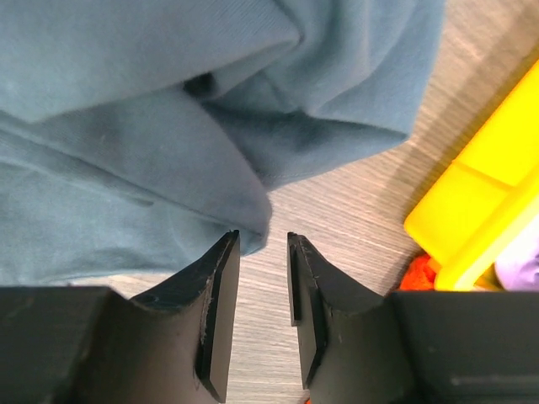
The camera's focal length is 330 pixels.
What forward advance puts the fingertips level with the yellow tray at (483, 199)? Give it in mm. 26 millimetres
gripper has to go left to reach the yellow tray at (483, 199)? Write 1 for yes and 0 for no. 0
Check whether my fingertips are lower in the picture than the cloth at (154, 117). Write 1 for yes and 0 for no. 1
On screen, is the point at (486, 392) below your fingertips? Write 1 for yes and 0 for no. 1
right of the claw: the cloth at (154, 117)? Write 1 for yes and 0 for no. 0
